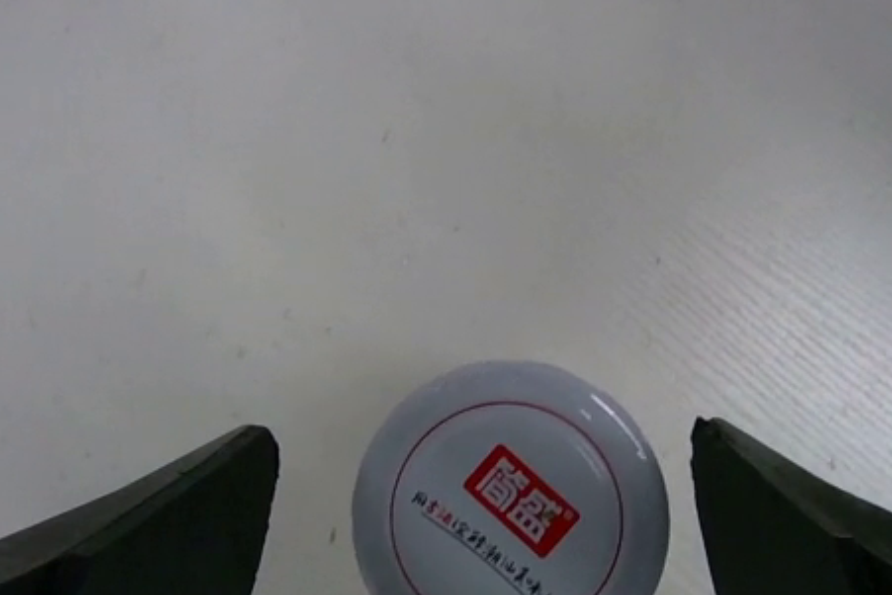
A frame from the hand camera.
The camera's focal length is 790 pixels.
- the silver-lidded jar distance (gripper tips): 1.4 centimetres
